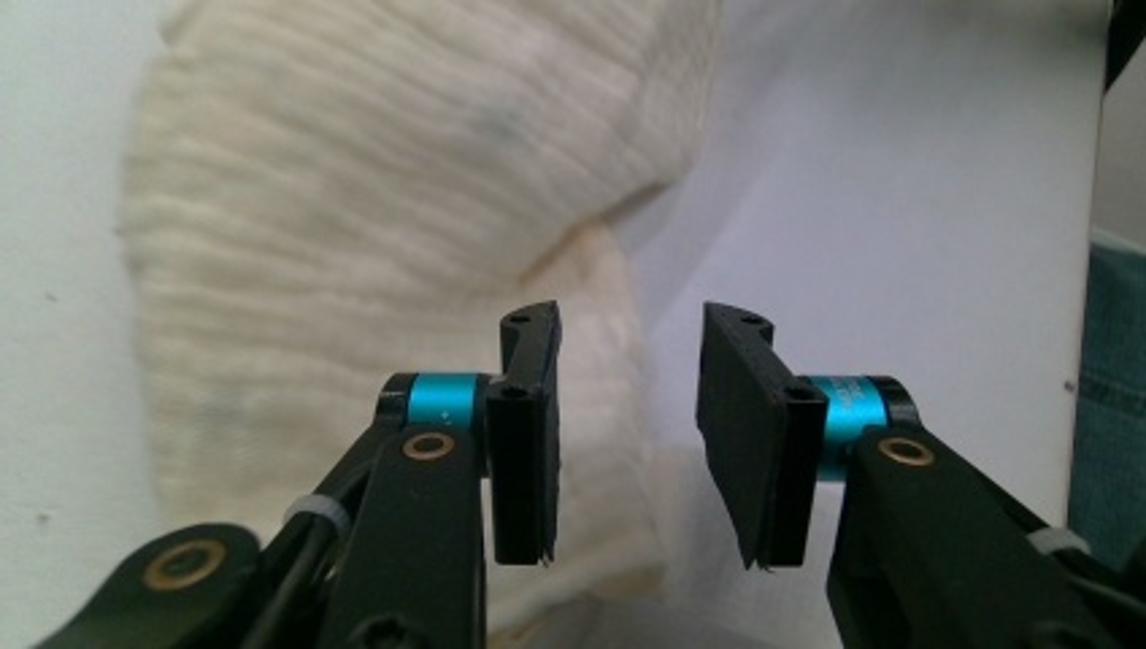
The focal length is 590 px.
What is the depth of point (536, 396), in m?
0.07
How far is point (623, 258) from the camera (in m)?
0.17
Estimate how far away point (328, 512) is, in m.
0.07
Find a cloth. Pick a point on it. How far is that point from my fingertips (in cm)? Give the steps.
Where the fingertips would meet: at (623, 363), depth ≈ 11.4 cm
Cloth: at (393, 147), depth ≈ 16.6 cm
Forward = object depth − fingertip depth = 16.6 − 11.4 = 5.2 cm
Right of the fingertips ≈ -6.1 cm
Down from the fingertips ≈ -5.8 cm
Total distance = √(forward² + right² + down²) = √(5.2² + (-6.1)² + (-5.8)²) = 9.9 cm
